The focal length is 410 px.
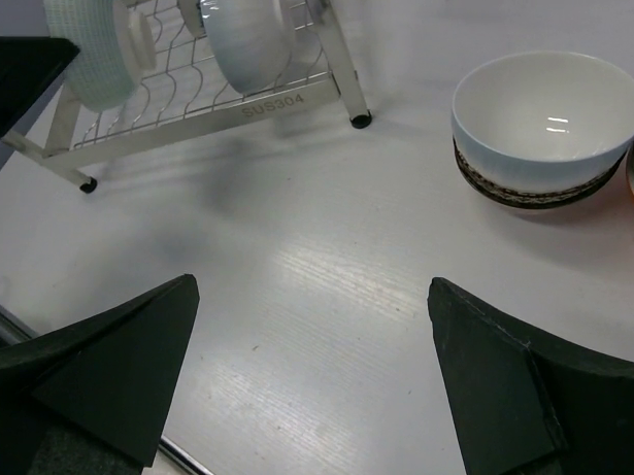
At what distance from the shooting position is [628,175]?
0.875 ft

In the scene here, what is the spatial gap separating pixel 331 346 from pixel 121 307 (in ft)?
0.88

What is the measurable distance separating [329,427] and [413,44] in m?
0.41

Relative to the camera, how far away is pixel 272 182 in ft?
1.48

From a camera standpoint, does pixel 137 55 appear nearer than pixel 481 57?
Yes

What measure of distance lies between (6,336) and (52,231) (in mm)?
141

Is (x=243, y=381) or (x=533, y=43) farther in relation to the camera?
(x=533, y=43)

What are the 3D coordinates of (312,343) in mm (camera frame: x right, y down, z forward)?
(-4, 96, 366)

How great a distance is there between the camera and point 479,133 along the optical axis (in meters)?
0.29

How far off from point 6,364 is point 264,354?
0.32 metres

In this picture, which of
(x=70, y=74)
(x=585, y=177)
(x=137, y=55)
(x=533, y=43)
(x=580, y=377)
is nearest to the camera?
(x=580, y=377)

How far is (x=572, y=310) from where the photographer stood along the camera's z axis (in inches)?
12.03

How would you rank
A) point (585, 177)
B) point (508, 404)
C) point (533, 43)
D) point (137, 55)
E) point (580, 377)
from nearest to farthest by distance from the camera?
point (580, 377) → point (508, 404) → point (585, 177) → point (137, 55) → point (533, 43)

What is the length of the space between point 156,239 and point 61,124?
0.20 m

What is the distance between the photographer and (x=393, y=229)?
382 millimetres

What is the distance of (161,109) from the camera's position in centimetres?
56.2

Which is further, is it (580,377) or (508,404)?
(508,404)

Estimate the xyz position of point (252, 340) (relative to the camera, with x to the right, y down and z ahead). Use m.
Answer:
(-0.062, 0.098, 0.388)

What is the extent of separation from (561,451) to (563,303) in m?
0.29

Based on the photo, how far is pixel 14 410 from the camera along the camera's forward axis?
0.213ft

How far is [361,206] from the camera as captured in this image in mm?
402

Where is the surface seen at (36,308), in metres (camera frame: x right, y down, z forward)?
(-0.347, 0.088, 0.504)

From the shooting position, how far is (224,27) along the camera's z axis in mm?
367
